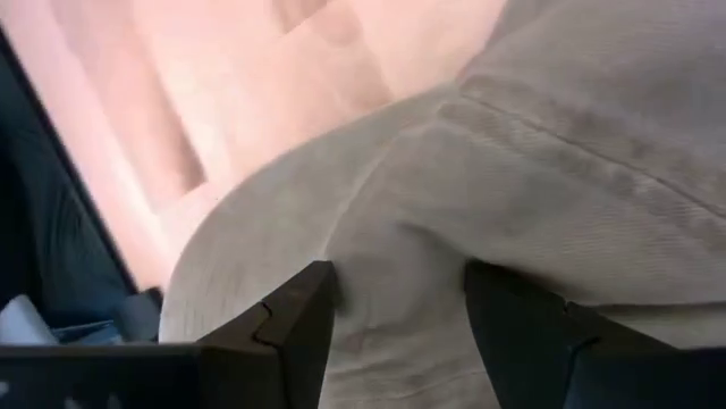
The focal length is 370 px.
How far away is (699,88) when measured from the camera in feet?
0.25

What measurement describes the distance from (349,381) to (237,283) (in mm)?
55

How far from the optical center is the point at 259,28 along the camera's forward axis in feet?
0.43

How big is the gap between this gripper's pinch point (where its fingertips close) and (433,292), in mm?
12

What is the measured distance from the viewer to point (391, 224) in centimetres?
10.4

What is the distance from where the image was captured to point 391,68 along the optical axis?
116 mm

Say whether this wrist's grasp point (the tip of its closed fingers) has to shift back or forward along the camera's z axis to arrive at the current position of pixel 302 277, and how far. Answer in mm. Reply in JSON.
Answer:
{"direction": "back", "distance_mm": 21}

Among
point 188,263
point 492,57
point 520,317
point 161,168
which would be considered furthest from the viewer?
point 161,168

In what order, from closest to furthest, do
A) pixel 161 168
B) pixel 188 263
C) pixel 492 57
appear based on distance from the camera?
pixel 492 57
pixel 188 263
pixel 161 168

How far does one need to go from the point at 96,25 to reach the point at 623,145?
8.15 inches

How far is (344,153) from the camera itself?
0.386 feet

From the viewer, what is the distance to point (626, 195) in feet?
0.27

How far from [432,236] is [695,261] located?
2.28 inches

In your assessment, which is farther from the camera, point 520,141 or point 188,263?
point 188,263

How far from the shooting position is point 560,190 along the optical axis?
0.09 metres

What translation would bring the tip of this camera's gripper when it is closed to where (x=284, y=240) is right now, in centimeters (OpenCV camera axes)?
(-3.9, -0.6, 1.9)

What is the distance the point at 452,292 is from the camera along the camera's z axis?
10.5 centimetres

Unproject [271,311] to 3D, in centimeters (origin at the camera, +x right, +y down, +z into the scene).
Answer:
(-1.8, 2.0, 7.0)

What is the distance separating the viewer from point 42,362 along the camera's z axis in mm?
35

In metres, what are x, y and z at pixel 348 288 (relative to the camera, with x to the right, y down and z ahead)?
(-0.005, 0.025, 0.110)

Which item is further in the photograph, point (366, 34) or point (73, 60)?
point (73, 60)

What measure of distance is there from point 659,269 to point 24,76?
28.7 centimetres

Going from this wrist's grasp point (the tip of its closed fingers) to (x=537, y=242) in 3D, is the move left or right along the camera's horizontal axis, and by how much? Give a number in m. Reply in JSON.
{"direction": "right", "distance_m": 0.032}

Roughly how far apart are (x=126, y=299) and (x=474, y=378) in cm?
20.3

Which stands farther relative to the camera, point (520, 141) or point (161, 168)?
point (161, 168)

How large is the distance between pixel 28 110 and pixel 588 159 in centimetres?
27.0

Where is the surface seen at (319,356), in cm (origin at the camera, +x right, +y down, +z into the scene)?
(-1.0, 3.5, 8.4)
